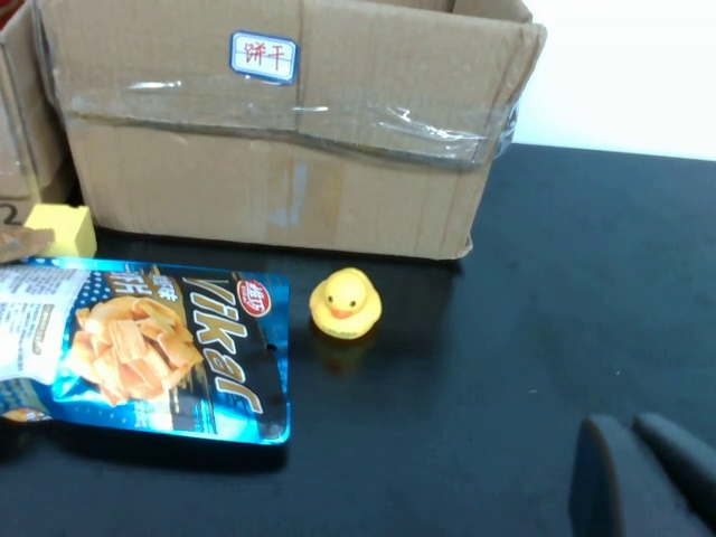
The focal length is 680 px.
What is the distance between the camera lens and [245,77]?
402mm

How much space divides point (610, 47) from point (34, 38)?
1.582 feet

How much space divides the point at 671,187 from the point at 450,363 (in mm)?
322

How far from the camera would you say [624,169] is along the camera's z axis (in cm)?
63.8

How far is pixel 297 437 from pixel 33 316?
15.8 cm

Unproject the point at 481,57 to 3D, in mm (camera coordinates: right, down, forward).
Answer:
(72, -130, 391)

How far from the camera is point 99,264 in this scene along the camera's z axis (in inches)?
17.67

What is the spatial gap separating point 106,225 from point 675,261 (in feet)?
1.44

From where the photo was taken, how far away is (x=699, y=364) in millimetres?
473

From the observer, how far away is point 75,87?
41.2 centimetres

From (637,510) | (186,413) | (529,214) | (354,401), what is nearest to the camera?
(637,510)

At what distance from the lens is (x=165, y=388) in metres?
0.36

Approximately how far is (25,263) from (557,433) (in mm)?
344

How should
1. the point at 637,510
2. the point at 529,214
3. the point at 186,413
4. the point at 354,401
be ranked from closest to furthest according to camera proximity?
the point at 637,510 → the point at 186,413 → the point at 354,401 → the point at 529,214

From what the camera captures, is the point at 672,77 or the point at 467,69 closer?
the point at 467,69

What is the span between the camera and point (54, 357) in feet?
1.18

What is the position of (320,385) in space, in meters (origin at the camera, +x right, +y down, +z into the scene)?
(-0.022, 0.063, 0.418)

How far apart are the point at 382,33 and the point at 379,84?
1.19 inches

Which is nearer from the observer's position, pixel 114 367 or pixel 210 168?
pixel 114 367

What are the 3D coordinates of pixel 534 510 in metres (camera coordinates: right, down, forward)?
(0.099, 0.126, 0.379)

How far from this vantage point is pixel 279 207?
18.81 inches

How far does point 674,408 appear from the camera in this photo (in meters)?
0.44

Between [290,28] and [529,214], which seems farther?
[529,214]
